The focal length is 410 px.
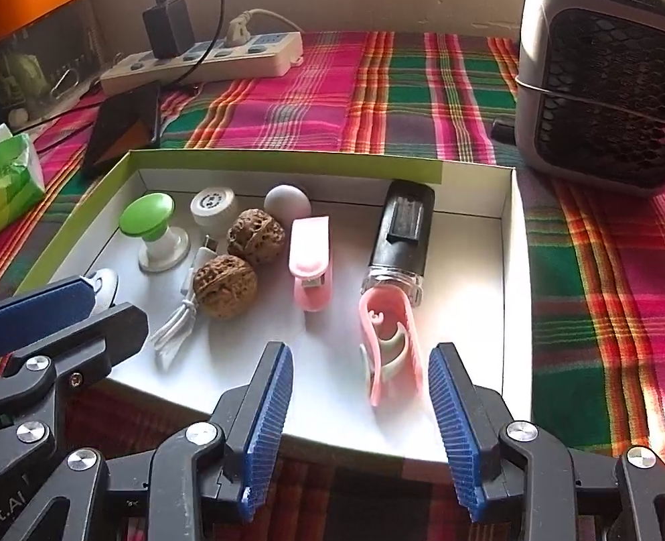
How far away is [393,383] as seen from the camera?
0.163 m

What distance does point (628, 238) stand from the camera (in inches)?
7.67

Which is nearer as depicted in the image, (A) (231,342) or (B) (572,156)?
(A) (231,342)

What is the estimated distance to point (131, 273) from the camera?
0.724 ft

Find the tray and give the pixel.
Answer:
[518,283]

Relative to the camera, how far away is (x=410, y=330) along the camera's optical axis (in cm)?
15.9

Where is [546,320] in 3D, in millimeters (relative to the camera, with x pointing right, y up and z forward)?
(99, -24, 172)

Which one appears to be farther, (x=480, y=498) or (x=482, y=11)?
(x=482, y=11)

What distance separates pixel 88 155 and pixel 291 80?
20.5 cm

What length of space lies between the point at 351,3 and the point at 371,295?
0.455m

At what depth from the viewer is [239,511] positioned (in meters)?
0.068

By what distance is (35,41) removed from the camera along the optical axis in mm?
391

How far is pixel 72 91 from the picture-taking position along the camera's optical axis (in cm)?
48.1

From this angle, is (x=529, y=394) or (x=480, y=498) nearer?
(x=480, y=498)

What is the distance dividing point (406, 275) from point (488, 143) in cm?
14.8

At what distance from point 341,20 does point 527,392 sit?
51.5cm

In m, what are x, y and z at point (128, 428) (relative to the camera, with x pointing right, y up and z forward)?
(-0.093, -0.072, 0.161)

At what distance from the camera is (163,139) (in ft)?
1.052
